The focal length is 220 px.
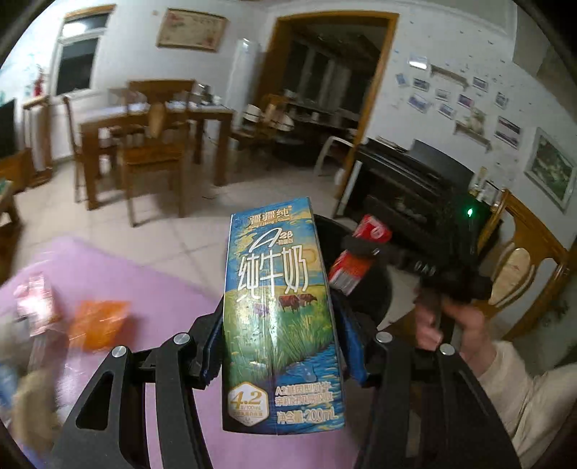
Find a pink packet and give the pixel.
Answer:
[36, 305]

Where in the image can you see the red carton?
(355, 262)

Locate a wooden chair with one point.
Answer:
(523, 260)

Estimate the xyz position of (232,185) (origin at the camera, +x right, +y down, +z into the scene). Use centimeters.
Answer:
(-52.6, -57.1, 218.3)

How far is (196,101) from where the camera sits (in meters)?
1.775

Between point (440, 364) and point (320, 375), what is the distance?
46 millimetres

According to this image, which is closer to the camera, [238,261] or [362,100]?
[238,261]

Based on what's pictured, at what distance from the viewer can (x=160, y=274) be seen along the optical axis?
0.809 feet

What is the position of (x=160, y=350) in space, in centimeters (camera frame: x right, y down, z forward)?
(-4.6, 4.0, 6.6)

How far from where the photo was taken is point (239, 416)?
68 millimetres

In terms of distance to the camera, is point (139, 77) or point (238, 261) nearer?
point (238, 261)

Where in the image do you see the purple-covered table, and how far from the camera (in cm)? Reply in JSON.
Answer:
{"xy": [119, 281], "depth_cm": 21.8}

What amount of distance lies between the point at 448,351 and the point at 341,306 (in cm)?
5.4

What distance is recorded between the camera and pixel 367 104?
188.1 centimetres

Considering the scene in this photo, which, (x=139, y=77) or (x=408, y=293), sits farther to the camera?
(x=139, y=77)

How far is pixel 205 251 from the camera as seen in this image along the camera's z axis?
1361mm

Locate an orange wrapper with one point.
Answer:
[97,319]

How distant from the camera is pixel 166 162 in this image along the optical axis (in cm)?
125.6

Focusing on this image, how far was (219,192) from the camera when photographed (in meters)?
2.025

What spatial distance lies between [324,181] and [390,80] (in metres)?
1.647

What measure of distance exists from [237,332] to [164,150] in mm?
1577

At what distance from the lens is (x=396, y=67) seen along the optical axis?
1489mm
